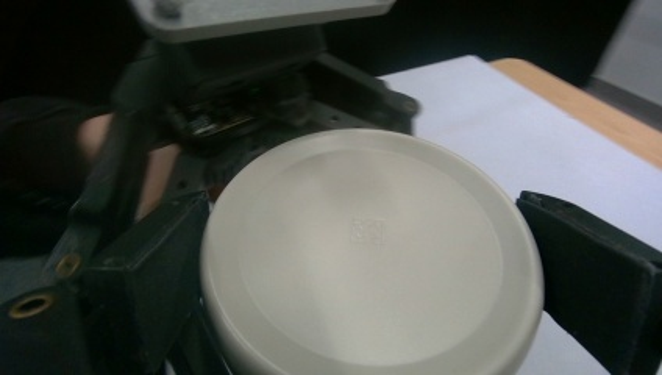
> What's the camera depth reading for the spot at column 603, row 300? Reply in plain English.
The distance between the lens and the spot at column 603, row 300 is 2.7 inches.
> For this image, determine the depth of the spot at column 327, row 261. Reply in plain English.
The depth at the spot at column 327, row 261 is 2.9 inches.
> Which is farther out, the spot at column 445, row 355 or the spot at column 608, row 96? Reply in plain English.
Of the spot at column 445, row 355 and the spot at column 608, row 96, the more remote from the camera is the spot at column 608, row 96.
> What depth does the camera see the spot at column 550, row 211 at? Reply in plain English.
The distance between the lens and the spot at column 550, row 211 is 3.1 inches.
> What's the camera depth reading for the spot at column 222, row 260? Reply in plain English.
The spot at column 222, row 260 appears at a camera distance of 2.9 inches.
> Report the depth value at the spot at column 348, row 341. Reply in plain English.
The depth of the spot at column 348, row 341 is 2.5 inches.
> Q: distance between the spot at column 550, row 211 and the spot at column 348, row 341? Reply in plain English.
The distance from the spot at column 550, row 211 to the spot at column 348, row 341 is 2.2 inches.
